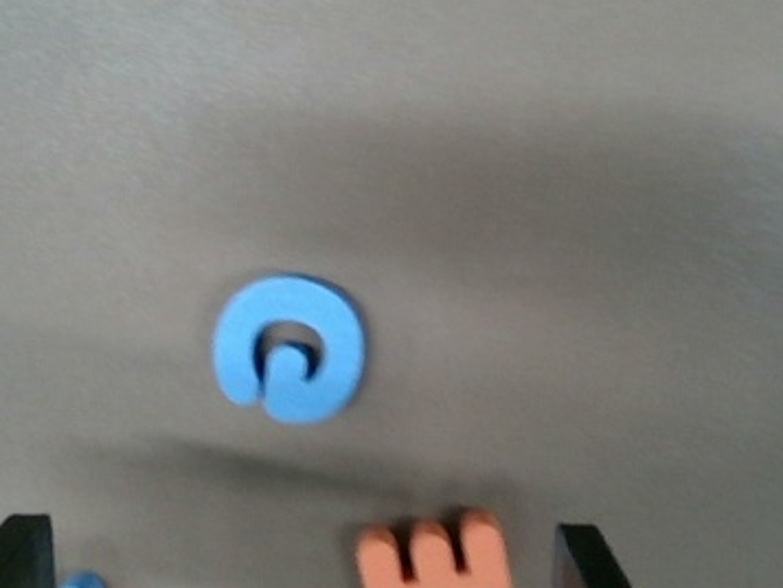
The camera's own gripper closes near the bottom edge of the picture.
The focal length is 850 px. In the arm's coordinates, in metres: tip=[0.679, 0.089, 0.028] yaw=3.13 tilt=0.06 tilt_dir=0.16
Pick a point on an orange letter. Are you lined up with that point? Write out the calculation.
Orange letter: pixel (435, 564)
Where the gripper would land: (321, 501)
Gap right in the image ≈ 0.025 m
Gap up in the image ≈ -0.011 m
Image right, in the arm's axes = (cos(yaw), sin(yaw)) = (cos(3.13), sin(3.13)) = (-1.000, 0.012)
Image up, in the arm's axes = (-sin(yaw), cos(yaw)) = (-0.012, -1.000)
Move = gap right × image right + gap up × image up = 0.025 × (-1.000, 0.012) + (-0.011) × (-0.012, -1.000) = (-0.025, 0.011) m
Goal = tip + move = (0.679, 0.089) + (-0.025, 0.011) = (0.654, 0.100) m
Distance to move = √((-0.025)² + 0.011²) = 0.027 m
Lined up (within 0.02 m)? 0.027 ≥ 0.02, so no
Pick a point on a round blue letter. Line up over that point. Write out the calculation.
Round blue letter: pixel (290, 347)
Where the gripper would land: (321, 501)
Gap right in the image ≈ -0.005 m
Gap up in the image ≈ 0.038 m
Image right, in the arm's axes = (cos(yaw), sin(yaw)) = (cos(3.13), sin(3.13)) = (-1.000, 0.012)
Image up, in the arm's axes = (-sin(yaw), cos(yaw)) = (-0.012, -1.000)
Move = gap right × image right + gap up × image up = -0.005 × (-1.000, 0.012) + 0.038 × (-0.012, -1.000) = (0.005, -0.038) m
Goal = tip + move = (0.679, 0.089) + (0.005, -0.038) = (0.684, 0.051) m
Distance to move = √(0.005² + (-0.038)²) = 0.038 m
Lined up already (within 0.02 m)? 0.038 ≥ 0.02, so no
